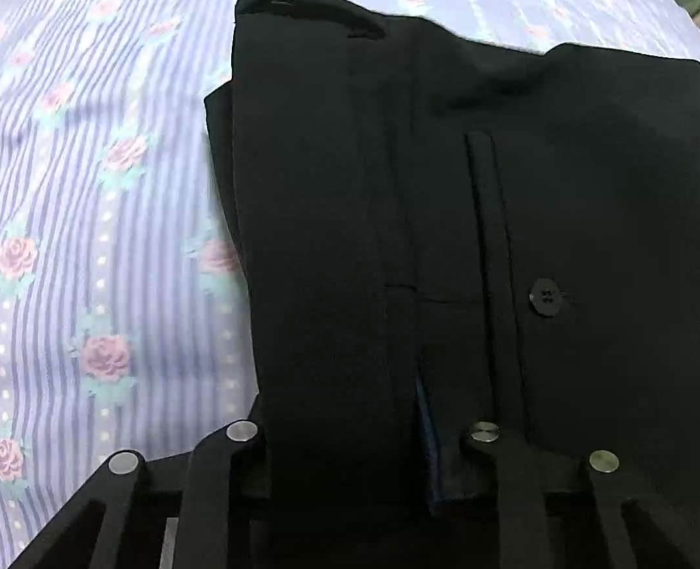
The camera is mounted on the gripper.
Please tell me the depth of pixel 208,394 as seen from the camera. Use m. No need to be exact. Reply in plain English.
Measured from the camera, pixel 208,394 is 0.11 metres away.
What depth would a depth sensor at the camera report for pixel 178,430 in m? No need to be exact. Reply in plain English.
Pixel 178,430 appears at a camera distance of 0.11 metres.
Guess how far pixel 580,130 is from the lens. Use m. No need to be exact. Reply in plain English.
Pixel 580,130 has a depth from the camera of 0.15 metres.
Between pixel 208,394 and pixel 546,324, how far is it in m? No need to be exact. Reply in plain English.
The real-world distance between pixel 546,324 and pixel 208,394 is approximately 0.11 metres.
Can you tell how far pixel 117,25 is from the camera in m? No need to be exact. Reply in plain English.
The camera is separated from pixel 117,25 by 0.16 metres.
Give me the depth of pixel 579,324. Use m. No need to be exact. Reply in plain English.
The distance between the lens and pixel 579,324 is 0.12 metres.
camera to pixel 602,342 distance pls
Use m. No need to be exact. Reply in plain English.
Along the camera's viewing axis, pixel 602,342 is 0.12 metres out.
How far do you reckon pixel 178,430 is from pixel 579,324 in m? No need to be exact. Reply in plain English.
Measured point to point, pixel 178,430 and pixel 579,324 are 0.14 metres apart.
